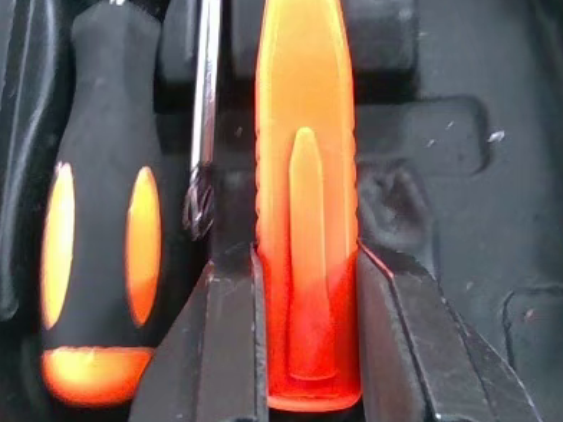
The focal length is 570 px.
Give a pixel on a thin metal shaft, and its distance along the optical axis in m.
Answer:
[207,58], 0.118 m

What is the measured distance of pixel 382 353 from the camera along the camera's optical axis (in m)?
0.073

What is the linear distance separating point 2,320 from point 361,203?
2.77 inches

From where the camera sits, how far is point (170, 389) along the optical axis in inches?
2.43

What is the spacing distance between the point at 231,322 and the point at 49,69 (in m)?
0.076

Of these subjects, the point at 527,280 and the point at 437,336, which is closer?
the point at 437,336

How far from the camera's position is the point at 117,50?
4.56 inches

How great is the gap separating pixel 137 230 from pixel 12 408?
39 millimetres

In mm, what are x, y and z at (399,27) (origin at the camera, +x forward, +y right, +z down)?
(118, 24, -38)

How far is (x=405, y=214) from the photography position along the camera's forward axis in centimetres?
10.9

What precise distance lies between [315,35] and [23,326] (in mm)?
76

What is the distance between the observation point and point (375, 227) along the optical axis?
0.354 feet

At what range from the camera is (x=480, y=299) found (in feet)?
0.374

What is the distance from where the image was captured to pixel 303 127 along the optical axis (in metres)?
0.095

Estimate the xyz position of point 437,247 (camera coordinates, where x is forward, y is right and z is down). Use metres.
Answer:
(0.114, 0.031, 0.007)

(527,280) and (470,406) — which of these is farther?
(527,280)

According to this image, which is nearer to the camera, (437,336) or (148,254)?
(437,336)

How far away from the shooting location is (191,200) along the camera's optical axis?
0.355 feet
